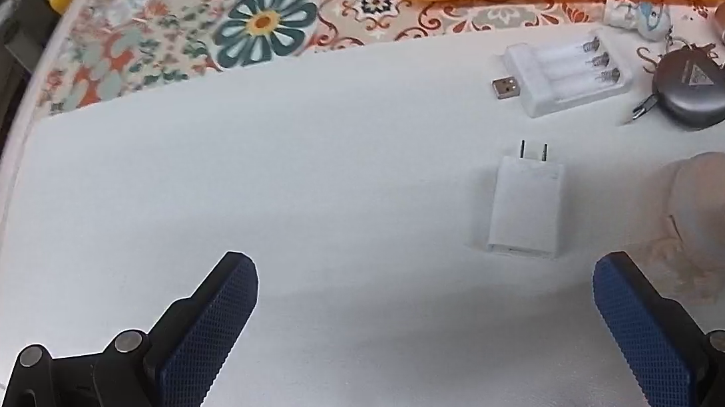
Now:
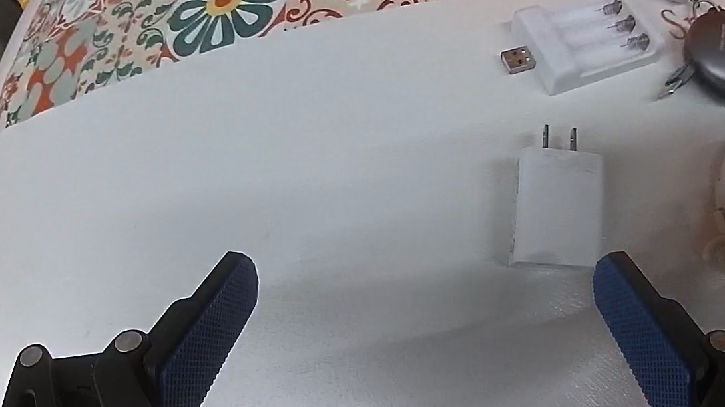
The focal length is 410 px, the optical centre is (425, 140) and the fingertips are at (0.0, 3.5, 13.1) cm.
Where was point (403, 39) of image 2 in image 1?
[413, 67]
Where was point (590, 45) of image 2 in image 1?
[568, 77]
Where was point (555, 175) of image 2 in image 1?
[527, 179]
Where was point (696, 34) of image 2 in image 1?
[664, 69]
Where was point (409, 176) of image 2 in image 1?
[410, 177]
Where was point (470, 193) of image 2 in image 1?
[457, 193]
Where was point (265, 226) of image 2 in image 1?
[281, 224]
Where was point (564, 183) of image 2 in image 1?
[533, 186]
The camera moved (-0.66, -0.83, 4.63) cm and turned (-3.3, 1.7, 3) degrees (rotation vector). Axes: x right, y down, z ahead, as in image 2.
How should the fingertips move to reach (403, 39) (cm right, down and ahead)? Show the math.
Match in image 1: (413, 67)
Lens distortion: small
Corrected for the turn = (413, 67) rotated by (3.3, -1.7, -3) degrees = (396, 43)
Shift in x = 396 - 403 = -7 px, too small to triangulate
Depth: about 21.5 cm
Right of the camera = (x - centre x) * depth / focal length = (403 - 425) * 21.5 / 410 = -1.2 cm
Down from the camera = (y - centre y) * depth / focal length = (39 - 140) * 21.5 / 410 = -5.3 cm
From the fingertips = (right, down, depth) - fingertips = (-1.2, -5.3, 21.5) - (0.0, 3.5, 13.1) = (-1.2, -8.8, 8.4) cm
Would closing now pinch that exact spot? no
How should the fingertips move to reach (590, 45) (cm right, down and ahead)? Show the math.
Match in image 1: (568, 77)
Lens distortion: too large to triangulate
Depth: about 20.0 cm
Right of the camera: about 8.7 cm
Down from the camera: about -5.0 cm
From the fingertips = (right, down, depth) - fingertips = (8.7, -5.0, 20.0) - (0.0, 3.5, 13.1) = (8.7, -8.5, 6.9) cm
Would closing now pinch that exact spot? no
